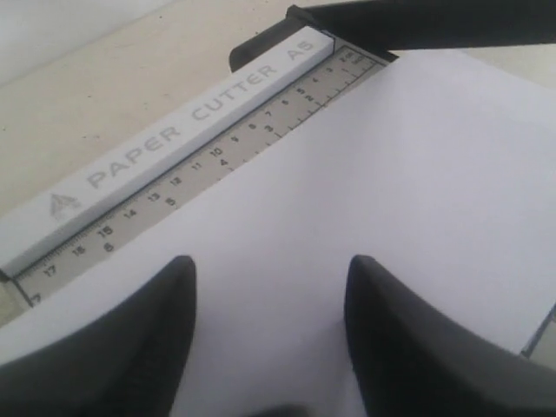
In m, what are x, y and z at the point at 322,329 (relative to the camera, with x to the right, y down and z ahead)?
(0.014, 0.041, 0.127)

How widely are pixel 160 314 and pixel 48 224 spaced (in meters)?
0.077

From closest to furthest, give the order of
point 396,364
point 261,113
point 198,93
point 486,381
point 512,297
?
1. point 486,381
2. point 396,364
3. point 512,297
4. point 261,113
5. point 198,93

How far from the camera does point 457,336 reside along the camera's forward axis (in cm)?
7.7

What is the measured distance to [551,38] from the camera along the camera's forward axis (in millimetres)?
149

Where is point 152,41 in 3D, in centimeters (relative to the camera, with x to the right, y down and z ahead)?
(-8.0, -9.6, 27.7)

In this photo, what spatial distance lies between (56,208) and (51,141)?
0.319 feet

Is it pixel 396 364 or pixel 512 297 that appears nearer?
pixel 396 364

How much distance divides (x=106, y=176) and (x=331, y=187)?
81 millimetres

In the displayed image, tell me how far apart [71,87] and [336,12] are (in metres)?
0.157

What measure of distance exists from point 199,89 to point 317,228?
13.4 centimetres

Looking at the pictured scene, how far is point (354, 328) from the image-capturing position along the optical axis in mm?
112

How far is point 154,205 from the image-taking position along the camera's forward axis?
0.154 meters

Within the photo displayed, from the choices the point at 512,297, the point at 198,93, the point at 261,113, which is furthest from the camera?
the point at 198,93

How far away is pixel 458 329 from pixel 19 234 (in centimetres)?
13.0

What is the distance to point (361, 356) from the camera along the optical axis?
10.6cm

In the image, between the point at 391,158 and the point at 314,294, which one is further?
the point at 391,158

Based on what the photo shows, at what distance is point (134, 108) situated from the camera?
0.784ft

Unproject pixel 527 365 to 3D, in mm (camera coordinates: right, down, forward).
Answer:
(39, 27, 67)

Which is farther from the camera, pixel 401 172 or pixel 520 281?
pixel 401 172

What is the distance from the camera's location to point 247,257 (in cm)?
14.1

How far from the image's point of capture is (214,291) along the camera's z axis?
0.440 feet

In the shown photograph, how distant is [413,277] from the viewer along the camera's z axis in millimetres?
135
